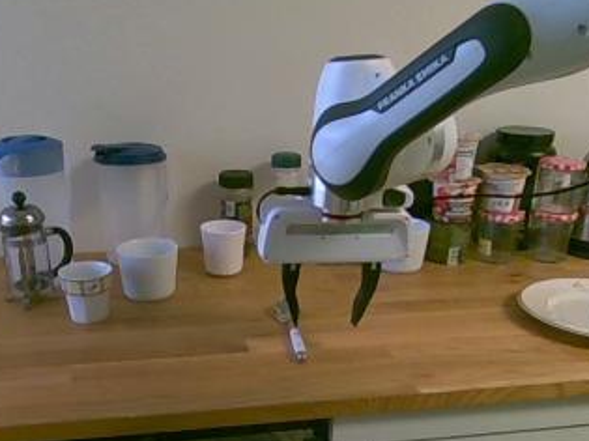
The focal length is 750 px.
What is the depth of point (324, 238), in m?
0.950
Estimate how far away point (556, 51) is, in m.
0.636
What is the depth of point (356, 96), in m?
0.844
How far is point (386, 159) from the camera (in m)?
0.740
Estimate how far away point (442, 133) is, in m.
0.806
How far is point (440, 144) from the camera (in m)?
0.807
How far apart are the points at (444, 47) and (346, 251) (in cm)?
33.3
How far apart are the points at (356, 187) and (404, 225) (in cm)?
20.4
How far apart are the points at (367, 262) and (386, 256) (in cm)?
2.5
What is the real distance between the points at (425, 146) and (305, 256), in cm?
22.4
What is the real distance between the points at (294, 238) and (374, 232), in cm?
10.5
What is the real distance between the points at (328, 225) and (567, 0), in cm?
39.0
